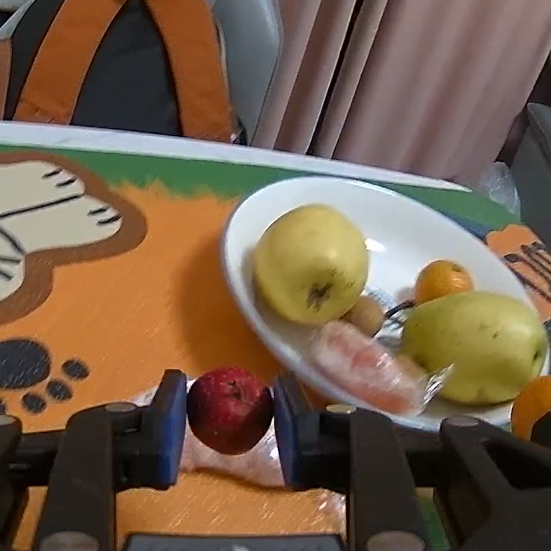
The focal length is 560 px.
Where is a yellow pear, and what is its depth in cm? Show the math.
Location: (311, 257)
Endpoints: (270, 306), (353, 224)
Size in the image = sqrt((353 - 270)^2 + (306 - 224)^2) = 117 px
Actual size: about 6.1 cm
Depth = focal length * actual size / size in the image = 560 * 6.1 / 117 = 29.2 cm
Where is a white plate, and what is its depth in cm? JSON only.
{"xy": [407, 234], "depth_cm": 38.1}
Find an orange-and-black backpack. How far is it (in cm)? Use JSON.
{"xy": [124, 54], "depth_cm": 63.7}
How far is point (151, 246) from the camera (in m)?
0.343
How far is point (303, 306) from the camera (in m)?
0.270
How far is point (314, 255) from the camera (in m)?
0.268
